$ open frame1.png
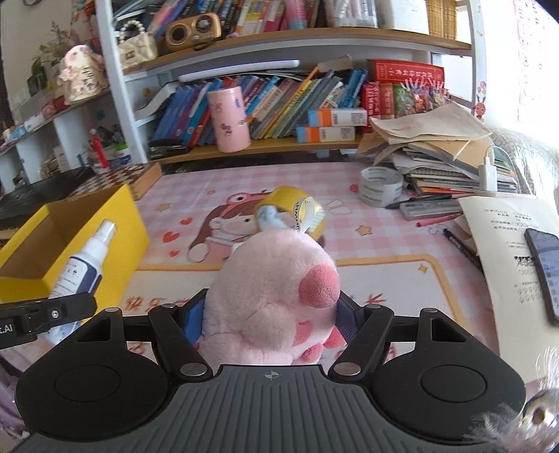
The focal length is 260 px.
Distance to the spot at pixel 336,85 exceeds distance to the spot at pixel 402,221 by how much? 18.6cm
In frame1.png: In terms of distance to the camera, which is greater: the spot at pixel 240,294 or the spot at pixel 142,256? the spot at pixel 142,256
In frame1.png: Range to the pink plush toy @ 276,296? 10.3cm
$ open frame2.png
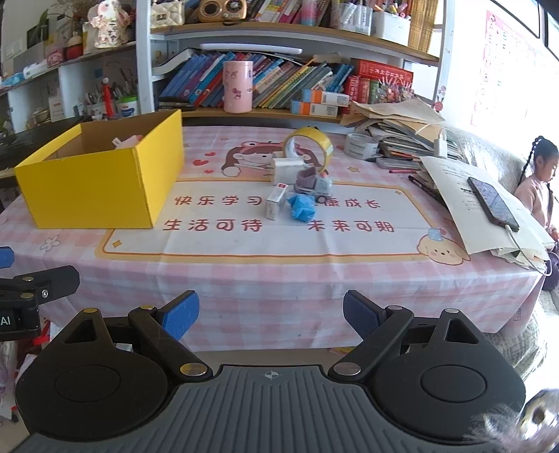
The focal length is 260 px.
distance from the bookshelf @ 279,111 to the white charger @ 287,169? 42.8cm
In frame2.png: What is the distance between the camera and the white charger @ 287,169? 42.0cm
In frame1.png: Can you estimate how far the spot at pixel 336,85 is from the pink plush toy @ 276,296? 63.0cm
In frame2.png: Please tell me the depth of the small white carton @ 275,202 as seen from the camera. 34.2cm
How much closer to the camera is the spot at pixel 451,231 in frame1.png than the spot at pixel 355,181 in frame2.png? 13.6cm
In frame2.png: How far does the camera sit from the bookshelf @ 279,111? 75.1cm
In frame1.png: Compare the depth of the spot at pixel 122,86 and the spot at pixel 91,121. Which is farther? the spot at pixel 91,121
